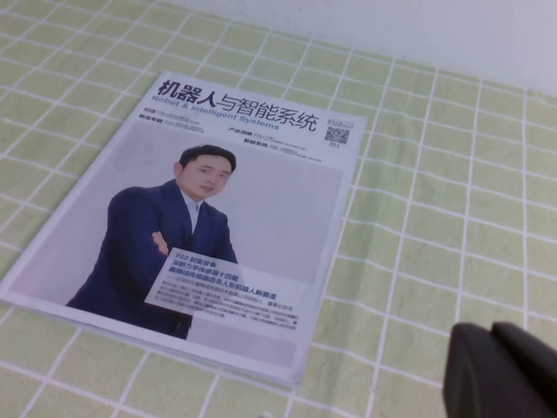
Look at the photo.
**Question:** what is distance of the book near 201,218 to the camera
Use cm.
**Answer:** 42.2 centimeters.

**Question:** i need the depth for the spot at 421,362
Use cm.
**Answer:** 35.9 centimeters.

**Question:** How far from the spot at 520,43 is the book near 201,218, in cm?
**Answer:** 38.8 centimeters.

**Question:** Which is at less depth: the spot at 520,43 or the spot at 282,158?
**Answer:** The spot at 282,158.

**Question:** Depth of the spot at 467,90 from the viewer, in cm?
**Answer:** 57.9 centimeters.

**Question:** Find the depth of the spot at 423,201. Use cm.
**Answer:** 46.2 centimeters.

